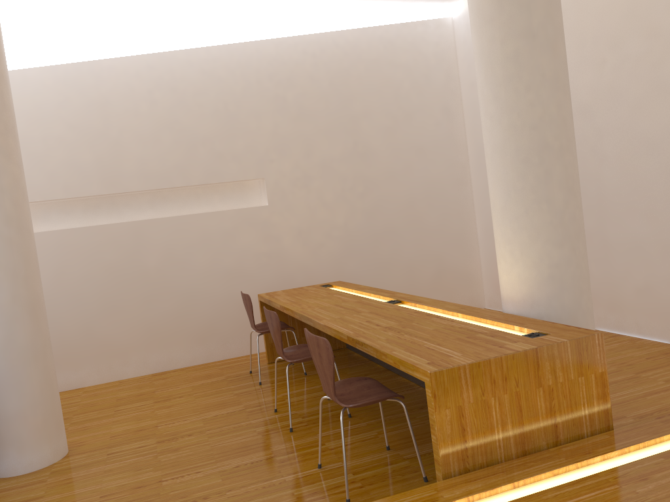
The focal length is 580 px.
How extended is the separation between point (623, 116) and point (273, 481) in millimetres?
3482

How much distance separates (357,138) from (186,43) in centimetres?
184

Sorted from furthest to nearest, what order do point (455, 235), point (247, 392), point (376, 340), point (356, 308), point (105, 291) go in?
1. point (455, 235)
2. point (105, 291)
3. point (247, 392)
4. point (356, 308)
5. point (376, 340)

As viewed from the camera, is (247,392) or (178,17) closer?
(247,392)

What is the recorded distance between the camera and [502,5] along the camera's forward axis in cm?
267

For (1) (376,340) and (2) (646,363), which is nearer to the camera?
(1) (376,340)

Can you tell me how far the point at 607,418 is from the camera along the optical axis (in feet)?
7.42

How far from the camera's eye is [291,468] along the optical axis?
282cm

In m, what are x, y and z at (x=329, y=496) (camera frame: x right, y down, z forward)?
(-0.02, 1.05, 2.49)

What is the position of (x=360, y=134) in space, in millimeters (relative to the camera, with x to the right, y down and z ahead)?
(252, -1171, 5816)

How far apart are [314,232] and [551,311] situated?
10.6 ft

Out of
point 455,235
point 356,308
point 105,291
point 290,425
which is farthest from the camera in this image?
point 455,235

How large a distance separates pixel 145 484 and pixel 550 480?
1.92m

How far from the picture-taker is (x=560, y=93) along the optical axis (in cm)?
269

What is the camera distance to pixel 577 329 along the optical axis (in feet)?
7.70

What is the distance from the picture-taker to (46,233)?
4932 mm

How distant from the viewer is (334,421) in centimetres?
339

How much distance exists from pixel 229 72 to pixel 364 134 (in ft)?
4.70

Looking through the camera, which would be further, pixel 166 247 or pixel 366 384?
pixel 166 247

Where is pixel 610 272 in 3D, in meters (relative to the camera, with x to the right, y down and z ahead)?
(2.15, 0.17, 4.54)

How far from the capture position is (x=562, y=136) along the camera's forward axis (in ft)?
8.82

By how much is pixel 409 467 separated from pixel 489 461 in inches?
25.6

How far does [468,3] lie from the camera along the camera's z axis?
285 centimetres
